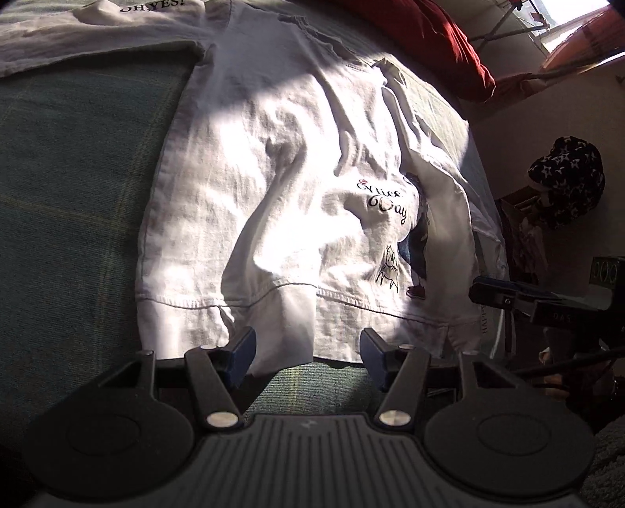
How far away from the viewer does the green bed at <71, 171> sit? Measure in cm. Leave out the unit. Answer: 18.1
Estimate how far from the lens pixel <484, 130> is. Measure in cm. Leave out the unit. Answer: 167.2
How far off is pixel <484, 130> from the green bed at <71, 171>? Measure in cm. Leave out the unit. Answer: 220.1
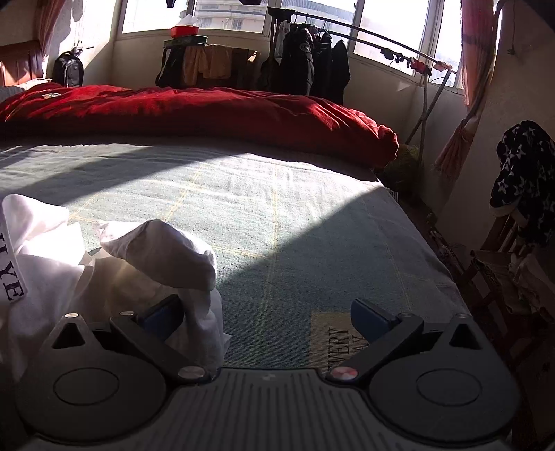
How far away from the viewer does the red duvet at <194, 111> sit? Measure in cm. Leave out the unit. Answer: 65.7
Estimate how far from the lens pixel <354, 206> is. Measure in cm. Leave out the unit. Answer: 50.0
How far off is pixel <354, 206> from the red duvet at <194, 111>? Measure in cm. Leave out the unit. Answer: 51.0
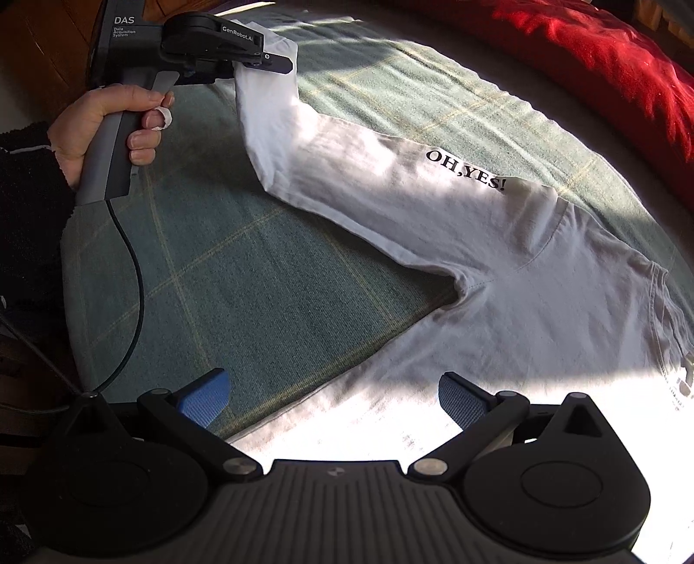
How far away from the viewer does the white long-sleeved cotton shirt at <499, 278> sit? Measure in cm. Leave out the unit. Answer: 24.5
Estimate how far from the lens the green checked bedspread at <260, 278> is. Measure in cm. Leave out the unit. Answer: 28.2
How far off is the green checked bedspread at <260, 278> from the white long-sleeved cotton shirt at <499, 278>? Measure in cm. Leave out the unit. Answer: 20.6
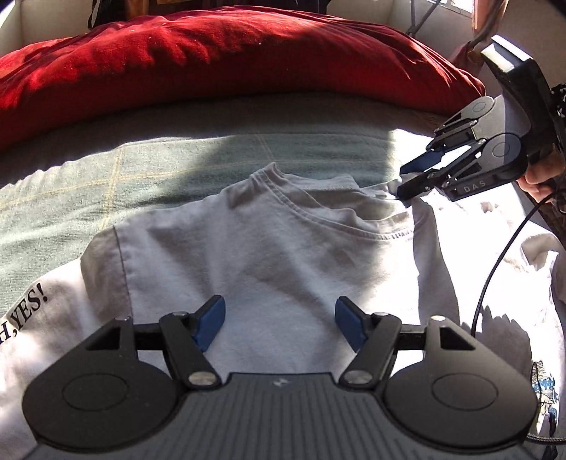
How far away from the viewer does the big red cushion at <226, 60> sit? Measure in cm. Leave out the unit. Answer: 28.9
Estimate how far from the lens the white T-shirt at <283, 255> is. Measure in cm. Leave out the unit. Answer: 18.1
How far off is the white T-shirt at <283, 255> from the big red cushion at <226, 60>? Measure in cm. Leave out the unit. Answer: 28.0
